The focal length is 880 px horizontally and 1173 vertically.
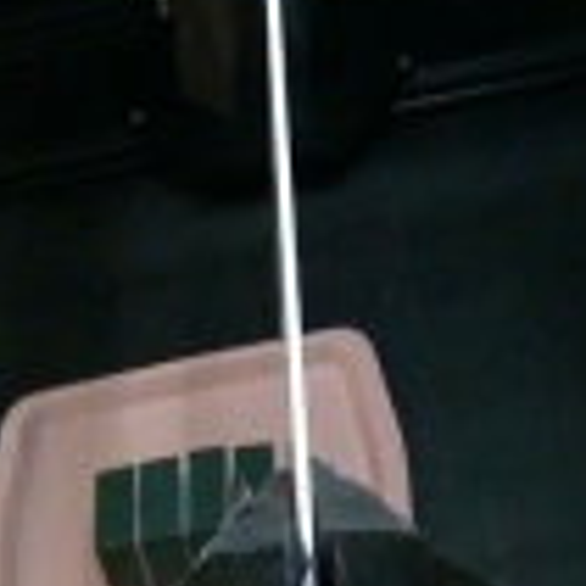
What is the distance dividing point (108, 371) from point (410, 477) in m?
0.195

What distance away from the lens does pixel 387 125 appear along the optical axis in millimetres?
645

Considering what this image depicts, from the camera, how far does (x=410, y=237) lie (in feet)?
1.899

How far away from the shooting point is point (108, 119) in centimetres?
70.5

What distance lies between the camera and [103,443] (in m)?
0.499

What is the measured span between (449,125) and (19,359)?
0.324 m

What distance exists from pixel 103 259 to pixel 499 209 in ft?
0.876

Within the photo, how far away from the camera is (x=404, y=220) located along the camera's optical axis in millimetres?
588

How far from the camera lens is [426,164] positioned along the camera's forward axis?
622mm

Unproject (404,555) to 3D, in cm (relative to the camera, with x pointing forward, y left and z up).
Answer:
(10.6, -1.4, -2.4)

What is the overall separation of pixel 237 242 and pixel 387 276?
0.348 ft

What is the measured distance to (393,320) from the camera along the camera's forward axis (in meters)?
0.534

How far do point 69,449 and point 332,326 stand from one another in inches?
6.53

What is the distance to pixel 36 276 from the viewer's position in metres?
0.602

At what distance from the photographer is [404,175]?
61.6 cm

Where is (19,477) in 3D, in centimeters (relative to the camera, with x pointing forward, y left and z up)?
(48.7, 15.5, -7.8)

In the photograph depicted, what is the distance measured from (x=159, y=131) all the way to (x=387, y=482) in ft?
0.969

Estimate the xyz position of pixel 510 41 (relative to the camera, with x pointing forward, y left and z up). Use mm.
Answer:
(705, -169, 145)
